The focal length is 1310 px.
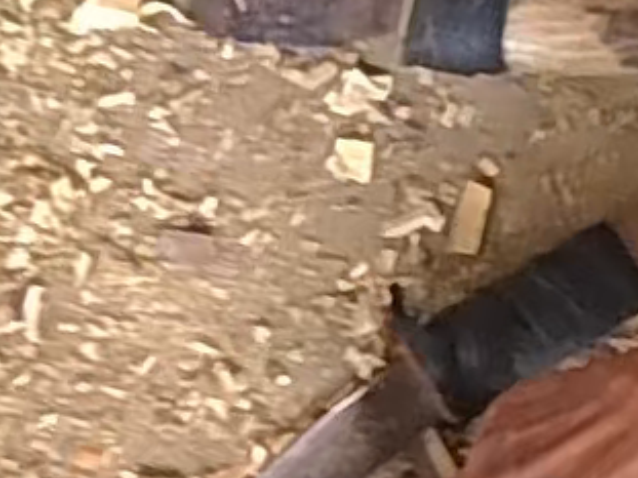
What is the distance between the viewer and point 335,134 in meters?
0.60

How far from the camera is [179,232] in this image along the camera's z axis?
0.58m

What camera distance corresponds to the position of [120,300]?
0.57 meters

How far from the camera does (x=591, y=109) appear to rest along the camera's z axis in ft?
1.98

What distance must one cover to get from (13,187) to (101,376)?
99 millimetres

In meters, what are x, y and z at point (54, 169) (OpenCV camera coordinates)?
(-0.121, -0.032, 0.596)

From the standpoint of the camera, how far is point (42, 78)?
61.3cm

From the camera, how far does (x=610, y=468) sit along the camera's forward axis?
410mm

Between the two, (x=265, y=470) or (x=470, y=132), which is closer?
(x=265, y=470)

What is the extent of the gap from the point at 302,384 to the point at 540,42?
7.13 inches

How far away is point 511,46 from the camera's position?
0.58 m

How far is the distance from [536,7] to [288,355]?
18.5 centimetres

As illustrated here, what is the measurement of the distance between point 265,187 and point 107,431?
130 mm

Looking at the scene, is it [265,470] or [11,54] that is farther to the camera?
[11,54]

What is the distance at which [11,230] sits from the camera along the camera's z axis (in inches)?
23.05

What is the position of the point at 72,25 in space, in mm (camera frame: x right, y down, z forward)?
(-116, -100, 620)

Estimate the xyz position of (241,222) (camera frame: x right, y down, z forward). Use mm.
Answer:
(-35, -7, 586)

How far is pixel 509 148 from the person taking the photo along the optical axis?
59.7 cm

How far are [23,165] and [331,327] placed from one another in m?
0.16

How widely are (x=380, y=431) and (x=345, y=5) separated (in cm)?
20.0
